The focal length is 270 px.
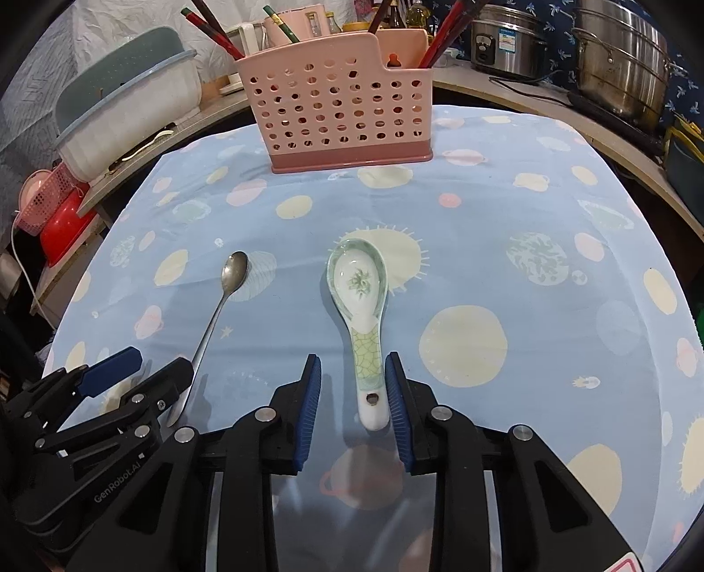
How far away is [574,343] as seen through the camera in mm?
123

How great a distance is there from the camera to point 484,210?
0.655 ft

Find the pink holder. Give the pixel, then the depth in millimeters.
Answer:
(339, 110), 217 millimeters

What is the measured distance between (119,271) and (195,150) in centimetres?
27.1

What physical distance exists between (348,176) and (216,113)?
0.403 m

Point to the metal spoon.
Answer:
(216,317)

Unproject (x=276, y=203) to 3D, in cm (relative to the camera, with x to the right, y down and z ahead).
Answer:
(-7.6, -9.1, 24.8)

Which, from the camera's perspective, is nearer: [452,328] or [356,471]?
[356,471]

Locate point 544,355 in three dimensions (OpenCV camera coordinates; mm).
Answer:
(109, 34, 126)

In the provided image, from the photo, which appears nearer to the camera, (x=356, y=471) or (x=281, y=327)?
(x=356, y=471)

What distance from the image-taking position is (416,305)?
0.534 ft

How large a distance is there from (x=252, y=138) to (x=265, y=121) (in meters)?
0.158

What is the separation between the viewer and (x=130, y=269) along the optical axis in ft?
0.778

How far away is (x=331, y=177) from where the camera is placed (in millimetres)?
256

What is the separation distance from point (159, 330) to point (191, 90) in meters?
0.594

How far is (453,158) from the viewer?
25.4 cm

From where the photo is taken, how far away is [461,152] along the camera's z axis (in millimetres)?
259

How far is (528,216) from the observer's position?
0.186 meters

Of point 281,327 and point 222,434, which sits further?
point 281,327
